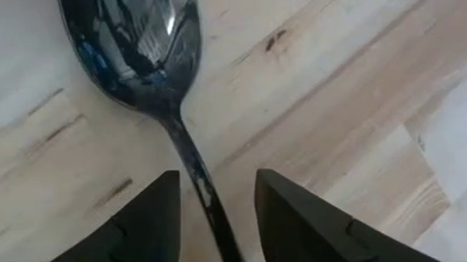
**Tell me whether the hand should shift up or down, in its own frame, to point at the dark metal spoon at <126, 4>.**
up

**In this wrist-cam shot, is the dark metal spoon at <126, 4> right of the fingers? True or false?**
False.

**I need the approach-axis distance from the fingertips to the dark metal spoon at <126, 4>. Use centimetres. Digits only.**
1.7

